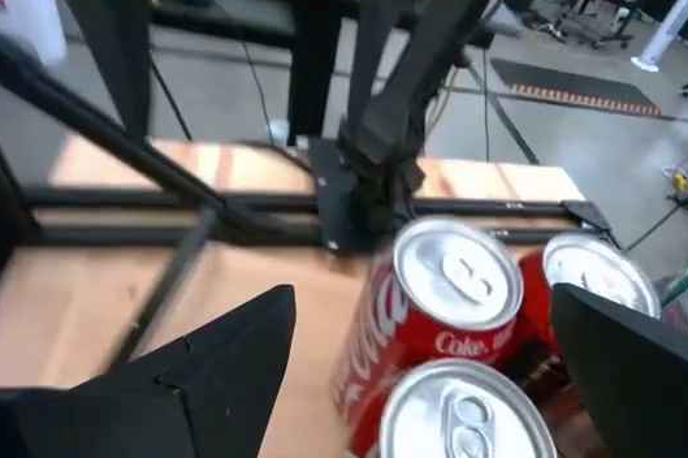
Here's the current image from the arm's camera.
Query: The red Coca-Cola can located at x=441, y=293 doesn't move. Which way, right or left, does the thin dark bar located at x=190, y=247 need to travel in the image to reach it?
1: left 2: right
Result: 2
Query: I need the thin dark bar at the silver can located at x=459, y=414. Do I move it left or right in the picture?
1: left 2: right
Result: 2
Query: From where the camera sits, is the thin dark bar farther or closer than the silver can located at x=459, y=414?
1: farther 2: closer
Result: 1
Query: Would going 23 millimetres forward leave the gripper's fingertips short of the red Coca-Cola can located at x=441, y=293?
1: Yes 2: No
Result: 1
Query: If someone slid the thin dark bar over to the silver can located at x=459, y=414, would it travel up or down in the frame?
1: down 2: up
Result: 1
